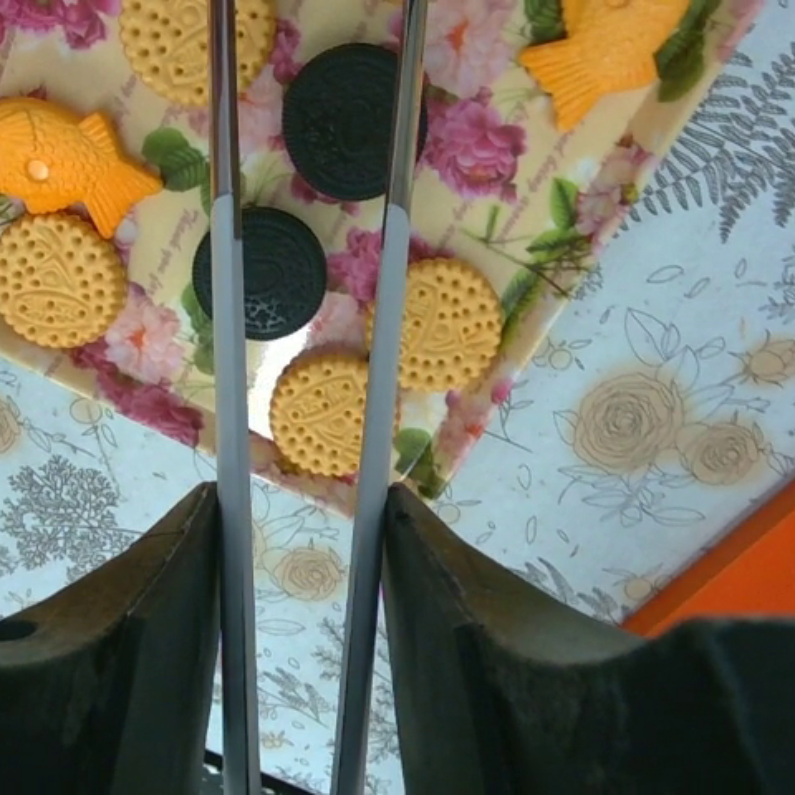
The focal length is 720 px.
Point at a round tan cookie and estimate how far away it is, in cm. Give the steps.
Pixel: (58, 280)
Edges: (57, 214), (57, 346)
Size in the image = 346 − 214 = 132 px
Real size ≈ 4.7 cm
Depth = focal length × real size / size in the image = 720 × 4.7 / 132 = 25.6 cm
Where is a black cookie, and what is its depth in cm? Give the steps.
Pixel: (337, 111)
Edges: (329, 196), (345, 45)
Size in the image = √((345 − 329)² + (196 − 45)²) = 152 px
Real size ≈ 4.5 cm
Depth = focal length × real size / size in the image = 720 × 4.5 / 152 = 21.3 cm
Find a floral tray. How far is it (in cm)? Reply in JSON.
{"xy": [525, 189], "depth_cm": 24.2}
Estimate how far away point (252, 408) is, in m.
0.277
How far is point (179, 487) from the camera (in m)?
0.295
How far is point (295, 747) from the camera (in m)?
0.343
